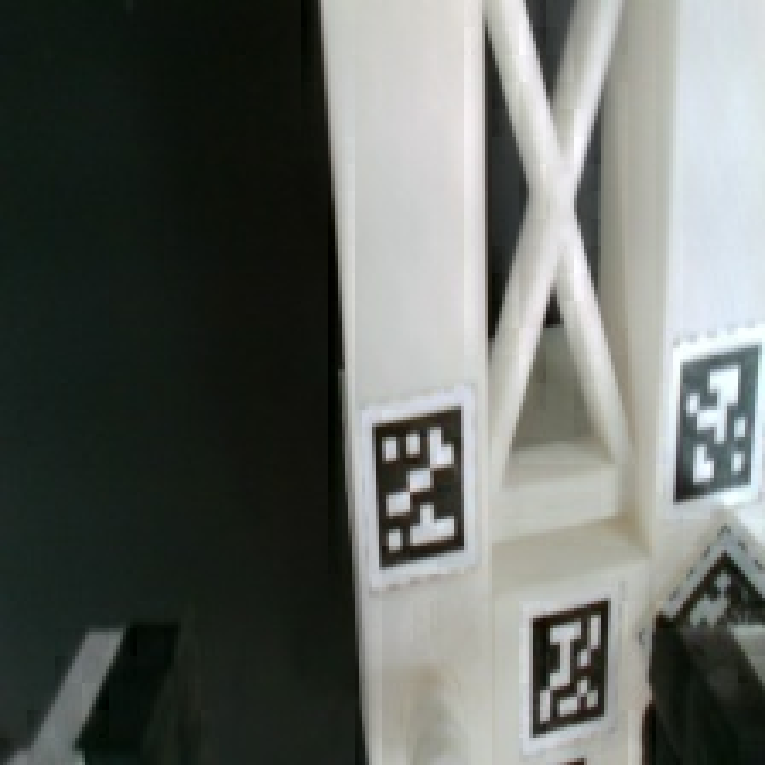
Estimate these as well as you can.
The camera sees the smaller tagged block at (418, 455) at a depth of 12.4 cm.
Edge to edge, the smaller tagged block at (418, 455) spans 2.6 cm.
